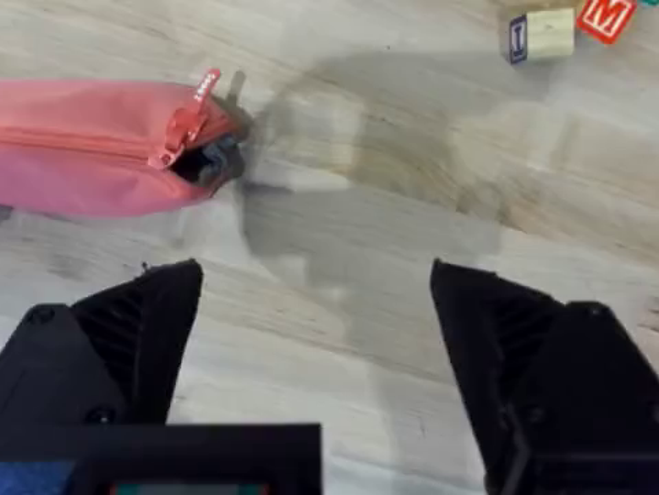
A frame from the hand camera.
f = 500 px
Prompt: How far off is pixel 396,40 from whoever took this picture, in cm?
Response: 35.2 cm

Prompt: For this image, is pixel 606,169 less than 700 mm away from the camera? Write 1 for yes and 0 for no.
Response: 1

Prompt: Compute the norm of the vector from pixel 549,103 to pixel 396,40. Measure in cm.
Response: 12.0 cm

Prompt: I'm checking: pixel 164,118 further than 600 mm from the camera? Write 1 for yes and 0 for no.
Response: 0

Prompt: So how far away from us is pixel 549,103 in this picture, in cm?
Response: 36.5 cm

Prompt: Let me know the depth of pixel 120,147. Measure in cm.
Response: 28.2 cm

